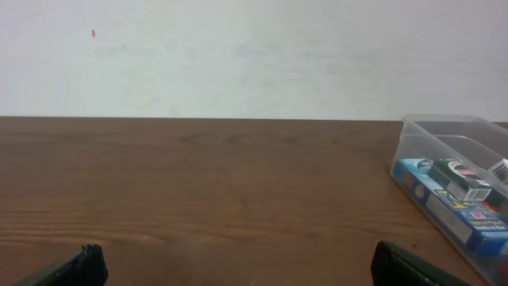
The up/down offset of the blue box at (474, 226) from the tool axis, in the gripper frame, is 13 cm down.
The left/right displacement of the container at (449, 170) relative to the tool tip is 28 cm to the right.
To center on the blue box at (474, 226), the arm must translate right.
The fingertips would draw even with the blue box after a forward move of 17 cm.
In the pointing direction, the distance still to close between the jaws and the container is 25 cm.
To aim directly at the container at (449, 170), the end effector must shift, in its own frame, down.
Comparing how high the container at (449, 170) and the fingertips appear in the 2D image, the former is higher.
